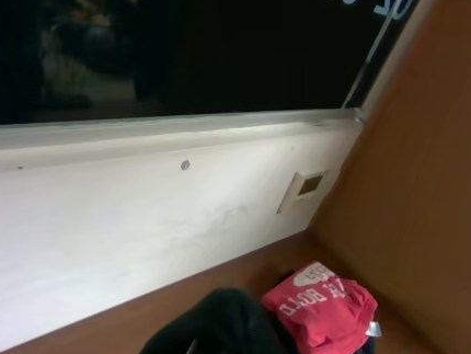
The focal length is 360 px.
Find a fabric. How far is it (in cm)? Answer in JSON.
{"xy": [322, 306], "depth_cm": 70.4}
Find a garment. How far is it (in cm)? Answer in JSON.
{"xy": [215, 351], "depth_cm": 6.7}
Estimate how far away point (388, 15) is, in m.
0.767
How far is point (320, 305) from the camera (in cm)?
70.6
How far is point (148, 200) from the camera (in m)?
0.575
